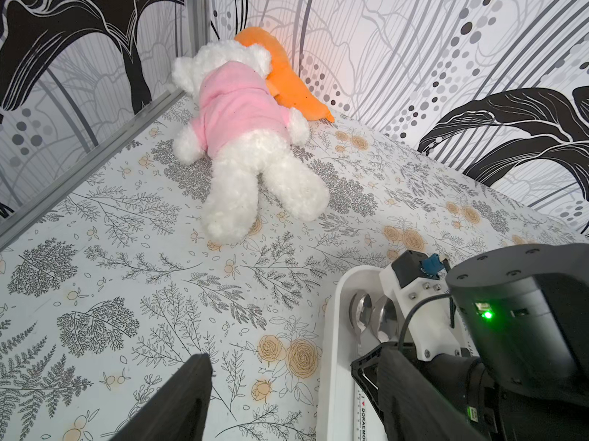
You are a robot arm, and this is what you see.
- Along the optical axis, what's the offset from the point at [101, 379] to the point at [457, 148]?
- 30.1 cm more distance.
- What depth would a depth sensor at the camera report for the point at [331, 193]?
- Approximately 42.9 cm.
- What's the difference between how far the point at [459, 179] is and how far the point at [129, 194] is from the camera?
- Roughly 20.8 cm.
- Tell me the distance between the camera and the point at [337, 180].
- Maybe 44.9 cm.
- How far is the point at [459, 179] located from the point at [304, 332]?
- It's about 46.9 cm.
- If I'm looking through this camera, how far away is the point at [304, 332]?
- It's about 30.6 cm away.
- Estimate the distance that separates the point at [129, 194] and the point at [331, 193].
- Approximately 30.3 cm.
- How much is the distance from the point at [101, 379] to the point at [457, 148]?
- It's about 68.0 cm.
